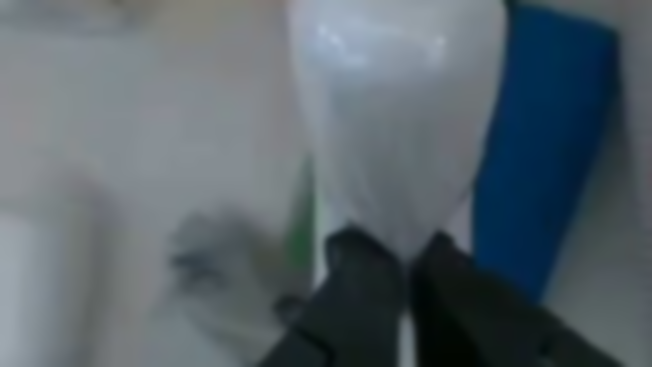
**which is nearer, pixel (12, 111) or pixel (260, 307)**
pixel (260, 307)

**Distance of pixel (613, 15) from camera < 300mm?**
yes

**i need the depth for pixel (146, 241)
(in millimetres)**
279mm

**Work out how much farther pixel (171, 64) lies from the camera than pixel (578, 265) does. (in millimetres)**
65mm

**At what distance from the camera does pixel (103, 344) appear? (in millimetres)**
286mm

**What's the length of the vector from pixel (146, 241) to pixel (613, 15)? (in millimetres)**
176mm

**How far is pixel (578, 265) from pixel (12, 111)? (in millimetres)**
225mm

